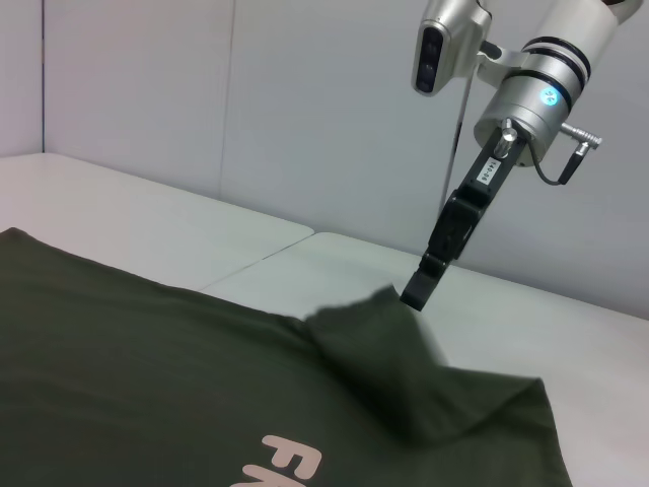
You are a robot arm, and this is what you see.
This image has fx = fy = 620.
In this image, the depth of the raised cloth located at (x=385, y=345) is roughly 614 millimeters.
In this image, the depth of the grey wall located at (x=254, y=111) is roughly 990 millimeters.
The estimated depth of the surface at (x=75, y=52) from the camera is 1093 millimeters.
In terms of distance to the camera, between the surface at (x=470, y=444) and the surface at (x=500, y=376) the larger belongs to the surface at (x=500, y=376).
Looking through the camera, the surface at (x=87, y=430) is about 444 millimeters away.
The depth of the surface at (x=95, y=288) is 662 millimeters.
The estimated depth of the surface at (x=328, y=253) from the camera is 887 millimeters.
